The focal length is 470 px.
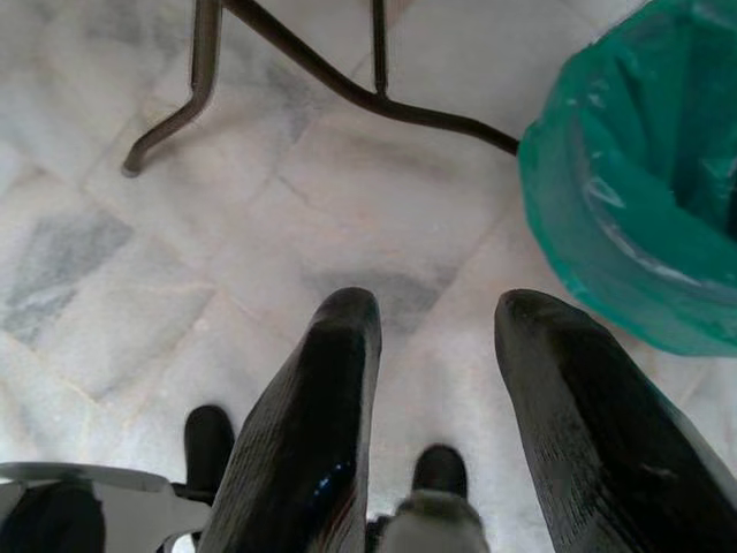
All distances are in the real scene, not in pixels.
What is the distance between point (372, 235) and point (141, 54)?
0.564 m

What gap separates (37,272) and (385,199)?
0.582 metres

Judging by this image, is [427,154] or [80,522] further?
[427,154]

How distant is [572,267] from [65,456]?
74.5 centimetres

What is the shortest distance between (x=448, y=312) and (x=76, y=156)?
0.692 metres

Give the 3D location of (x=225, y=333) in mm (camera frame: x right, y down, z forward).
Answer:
(-214, 90, 691)

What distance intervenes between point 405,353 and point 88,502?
41.1cm

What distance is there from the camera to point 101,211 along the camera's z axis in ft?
2.510

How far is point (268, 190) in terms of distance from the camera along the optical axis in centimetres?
72.7

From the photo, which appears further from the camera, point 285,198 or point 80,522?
point 285,198

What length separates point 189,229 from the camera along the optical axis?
0.733 meters

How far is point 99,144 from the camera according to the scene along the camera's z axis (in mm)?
803

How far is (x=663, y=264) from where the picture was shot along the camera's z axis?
14.31 inches

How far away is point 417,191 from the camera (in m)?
0.697

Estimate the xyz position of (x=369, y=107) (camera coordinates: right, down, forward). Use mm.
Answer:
(0, -195, 546)

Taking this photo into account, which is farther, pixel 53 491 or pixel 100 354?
pixel 100 354

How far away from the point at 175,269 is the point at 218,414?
0.234 meters

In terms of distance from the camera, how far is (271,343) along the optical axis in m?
0.679

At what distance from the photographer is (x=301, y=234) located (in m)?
0.706

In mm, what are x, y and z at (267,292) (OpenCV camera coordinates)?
(-151, 28, 695)

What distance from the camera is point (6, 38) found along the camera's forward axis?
0.901 meters
